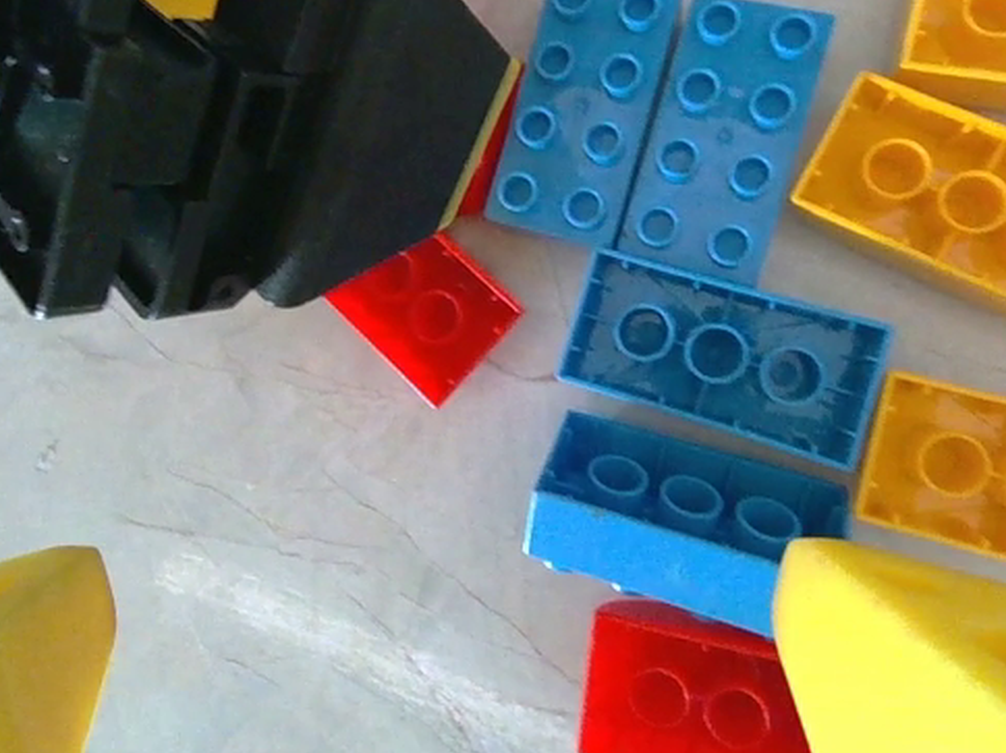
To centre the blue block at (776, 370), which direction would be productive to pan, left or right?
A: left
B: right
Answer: B
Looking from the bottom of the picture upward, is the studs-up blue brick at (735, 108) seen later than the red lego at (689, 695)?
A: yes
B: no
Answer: A
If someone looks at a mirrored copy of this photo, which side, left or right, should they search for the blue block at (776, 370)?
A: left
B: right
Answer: A
